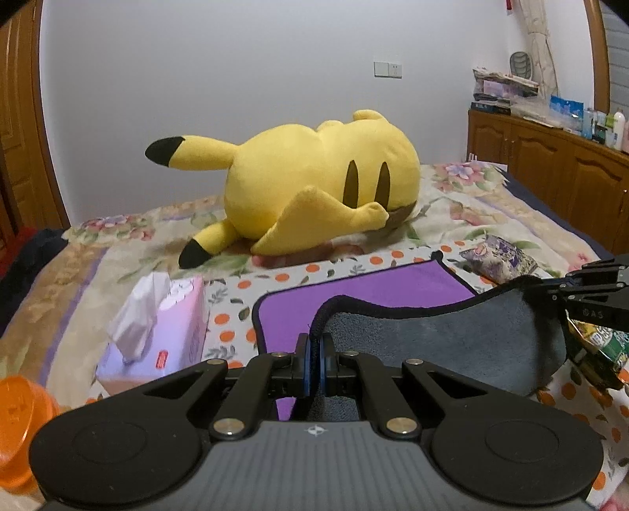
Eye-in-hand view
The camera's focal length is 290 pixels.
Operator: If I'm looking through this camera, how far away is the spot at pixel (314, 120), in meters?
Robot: 1.404
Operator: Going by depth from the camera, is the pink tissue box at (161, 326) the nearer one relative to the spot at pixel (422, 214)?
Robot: yes
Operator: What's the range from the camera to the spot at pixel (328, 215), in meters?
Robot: 0.432
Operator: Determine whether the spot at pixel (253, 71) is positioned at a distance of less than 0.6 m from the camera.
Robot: no
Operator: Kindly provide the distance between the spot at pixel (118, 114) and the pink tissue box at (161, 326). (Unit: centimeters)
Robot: 150.0
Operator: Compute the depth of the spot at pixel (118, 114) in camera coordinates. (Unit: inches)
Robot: 43.1
